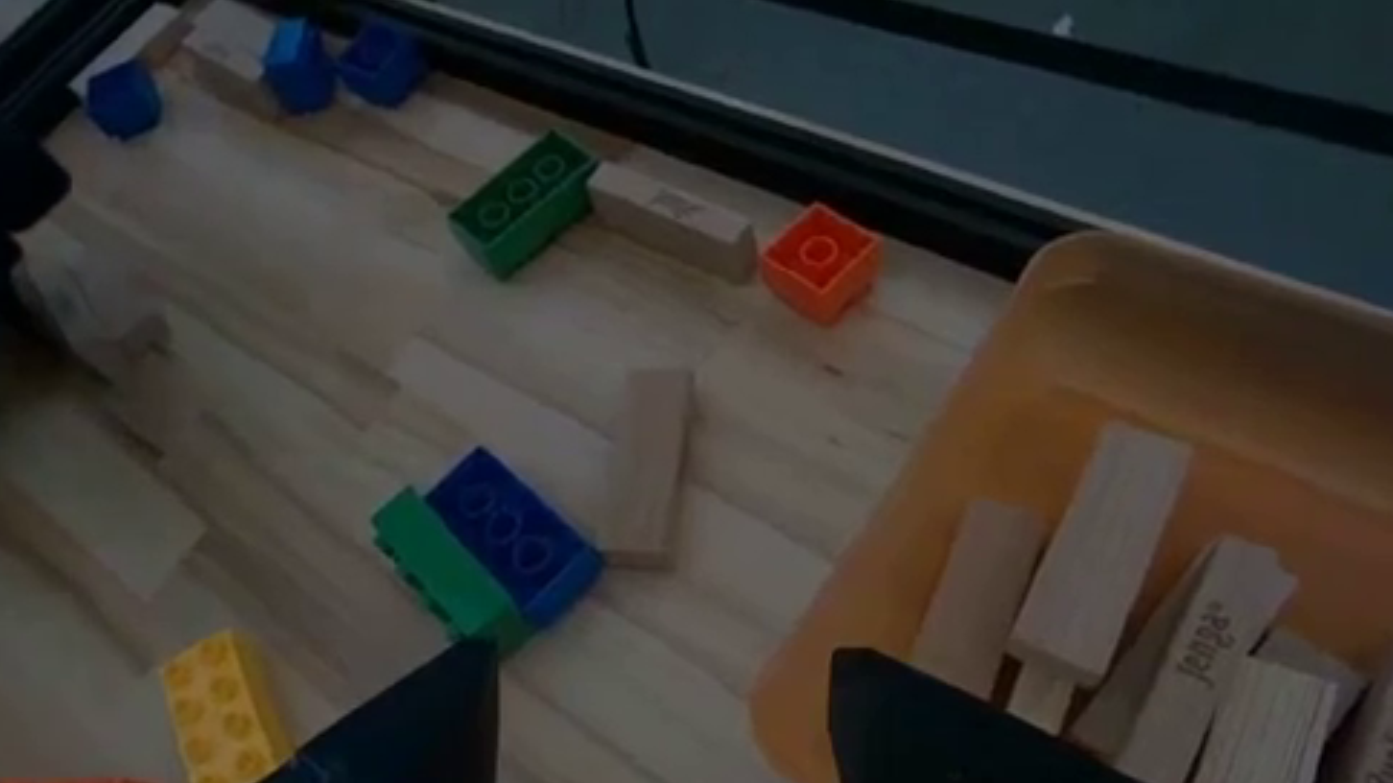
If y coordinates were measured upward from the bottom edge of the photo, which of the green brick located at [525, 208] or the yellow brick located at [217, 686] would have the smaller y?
The yellow brick
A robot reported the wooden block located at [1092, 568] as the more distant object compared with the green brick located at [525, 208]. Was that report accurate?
No
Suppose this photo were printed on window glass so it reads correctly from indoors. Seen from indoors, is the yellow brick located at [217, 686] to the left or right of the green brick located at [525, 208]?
Left
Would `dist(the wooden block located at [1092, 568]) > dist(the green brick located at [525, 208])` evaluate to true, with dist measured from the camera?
No
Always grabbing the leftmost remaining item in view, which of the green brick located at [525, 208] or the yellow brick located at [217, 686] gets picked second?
The green brick
